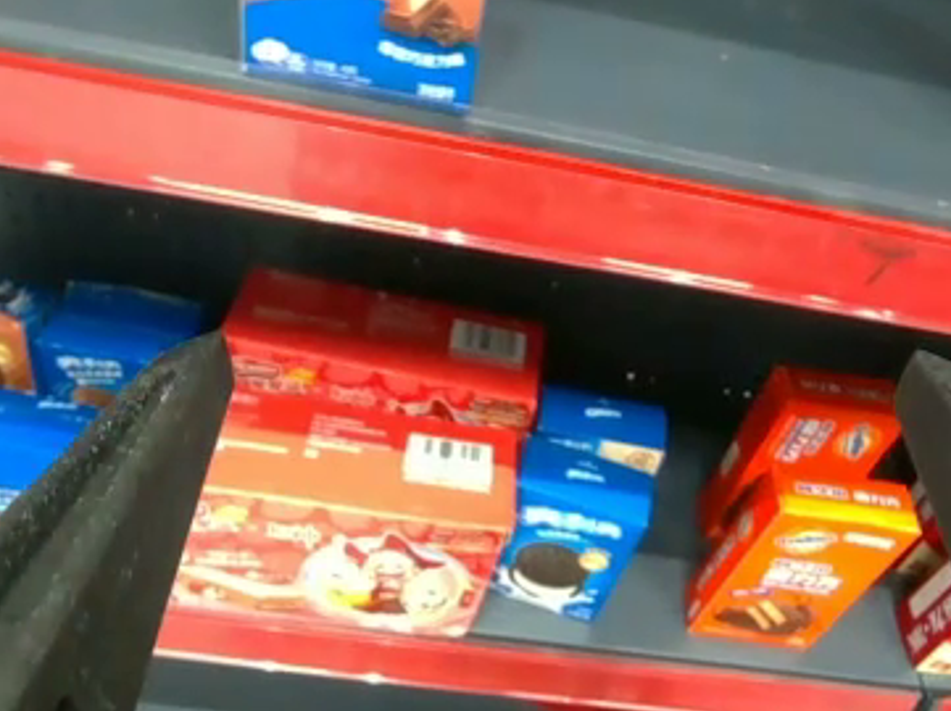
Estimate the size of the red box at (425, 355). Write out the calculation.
Real span ≈ 23.3 cm
Edges: (225, 323), (537, 374)
Span in pixels = sqrt((537 - 225)^2 + (374 - 323)^2) = 316 px
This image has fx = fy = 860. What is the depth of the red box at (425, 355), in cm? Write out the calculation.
Depth = focal length * real span / span in pixels = 860 * 23.3 / 316 = 63.4 cm
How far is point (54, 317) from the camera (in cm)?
68.0
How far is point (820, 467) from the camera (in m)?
0.686
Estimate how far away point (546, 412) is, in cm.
65.8
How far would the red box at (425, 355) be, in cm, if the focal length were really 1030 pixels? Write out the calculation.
Depth = focal length * real span / span in pixels = 1030 * 23.3 / 316 = 75.9 cm
